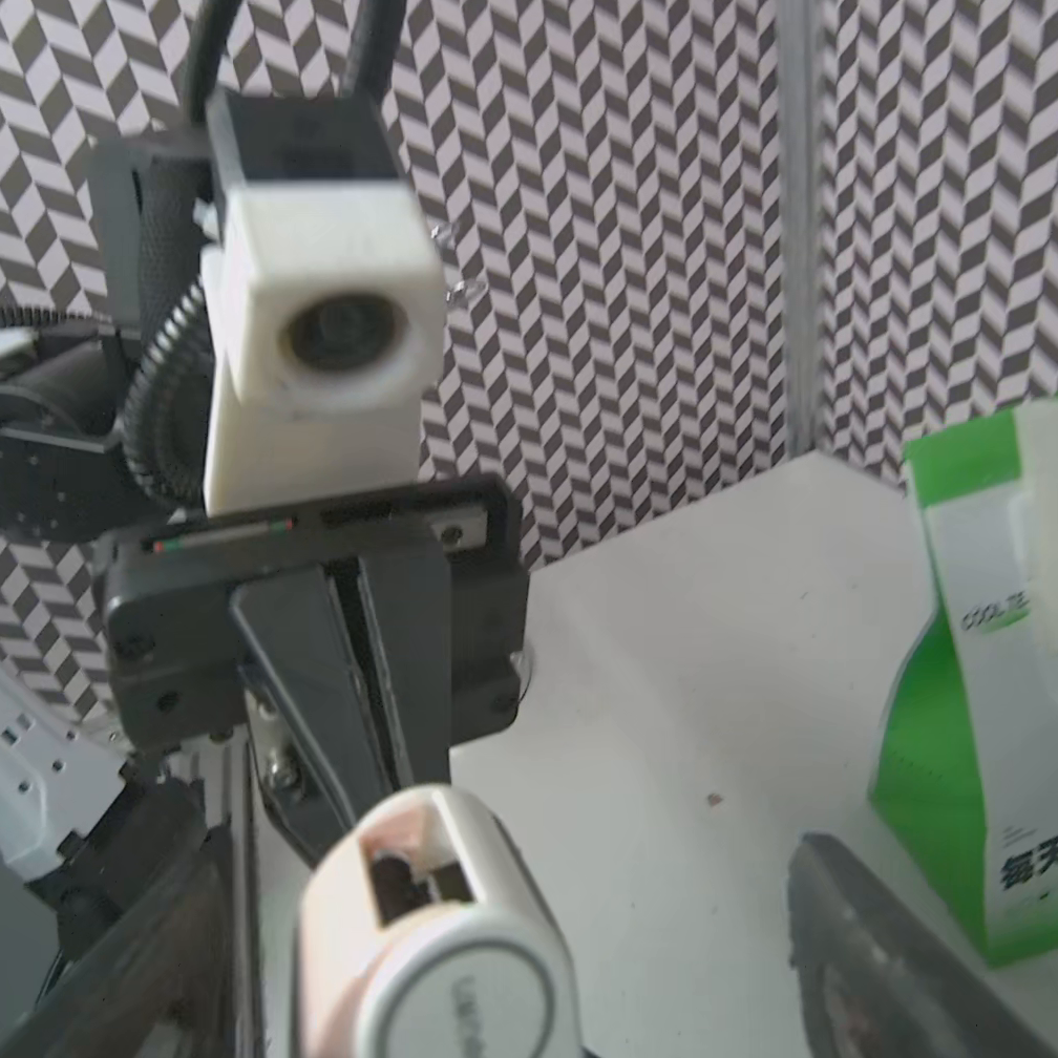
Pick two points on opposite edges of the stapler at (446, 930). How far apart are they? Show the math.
Real size ≈ 3.1 cm
Opposite edges: (298, 930), (558, 930)
Apparent size = 558 - 298 = 260 px
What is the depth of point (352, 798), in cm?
12.2
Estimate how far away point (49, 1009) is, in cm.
6.5
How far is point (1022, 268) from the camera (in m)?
0.56
